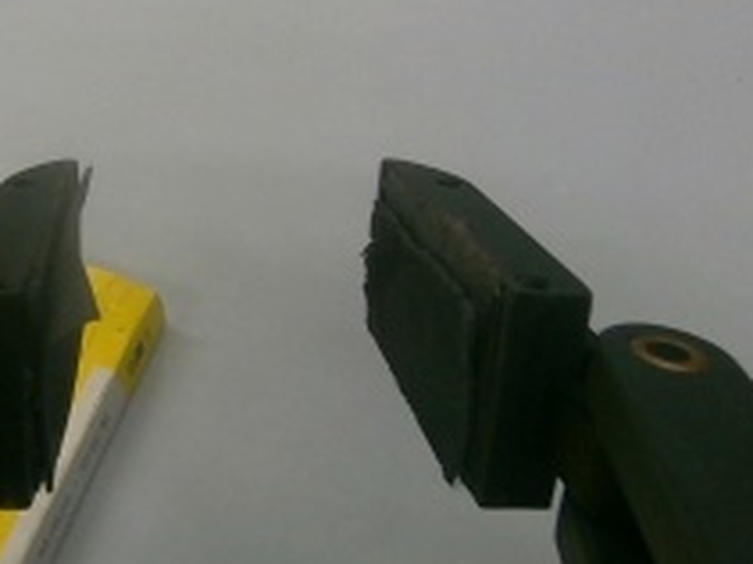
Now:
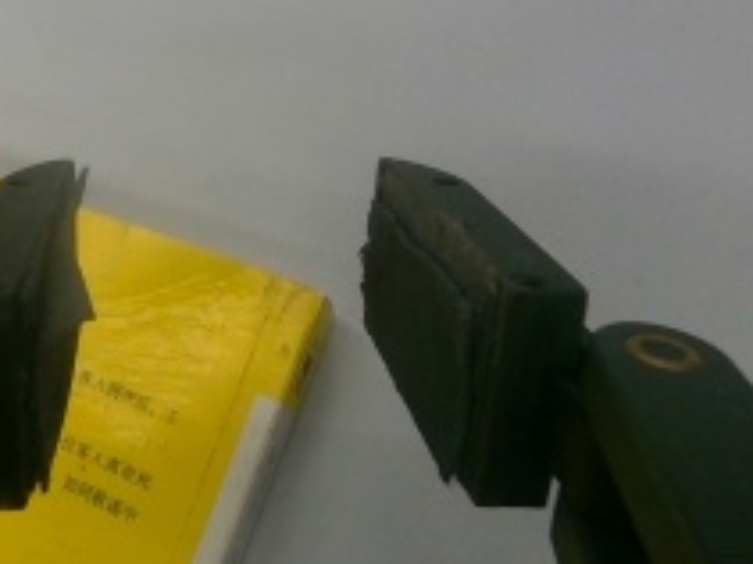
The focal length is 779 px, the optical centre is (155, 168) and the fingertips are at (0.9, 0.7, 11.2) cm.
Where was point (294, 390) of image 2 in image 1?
[126, 378]
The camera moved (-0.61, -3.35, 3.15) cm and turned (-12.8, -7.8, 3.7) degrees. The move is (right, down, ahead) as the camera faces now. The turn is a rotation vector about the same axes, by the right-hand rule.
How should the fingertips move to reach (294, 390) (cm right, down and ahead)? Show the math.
Same point in image 1: (126, 378)
Lens distortion: small
Without the rotation = (126, 378) rotated by (12.8, 7.8, -3.7) degrees = (240, 198)
Shift in y = 198 − 390 = -192 px
Pixels from centre = 198 − 168 = 30 px
Depth = (focal length × move down − pixels from centre × move ahead) / shift = (779 × (-3.35) − 30 × 3.15) / (-192) = (-2609.65 − 94.5) / (-192) = -2704.15 / (-192) = 14.1 cm
Right of the camera = (x − centre x) × depth / focal length = (294 − 155) × 14.1 / 779 = 2.5 cm
Down from the camera = (y − centre y) × depth / focal length = (390 − 168) × 14.1 / 779 = 4.0 cm
From the fingertips = (right, down, depth) − fingertips = (2.5, 4.0, 14.1) − (0.9, 0.7, 11.2) = (1.6, 3.3, 2.9) cm
Would closing now pinch that exact spot? no
